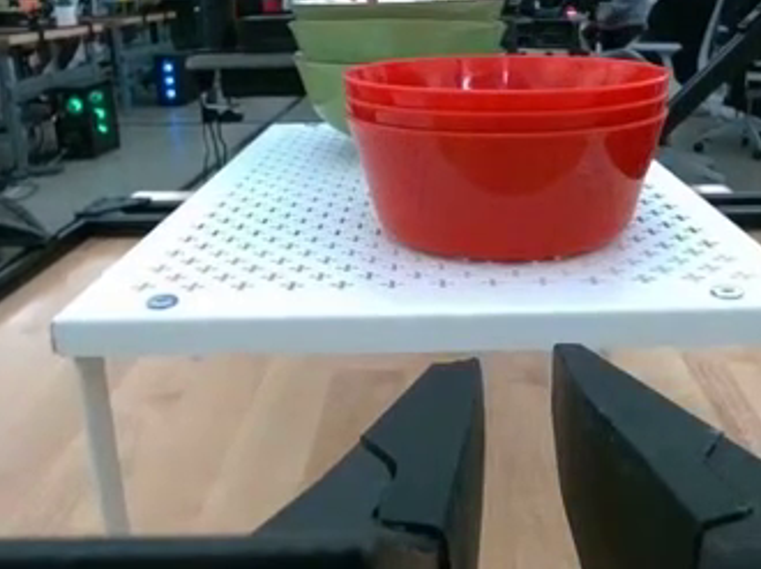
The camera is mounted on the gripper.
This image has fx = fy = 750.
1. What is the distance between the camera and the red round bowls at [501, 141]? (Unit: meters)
I'd say 0.240 meters.
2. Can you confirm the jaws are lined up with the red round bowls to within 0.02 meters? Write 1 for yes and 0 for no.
1
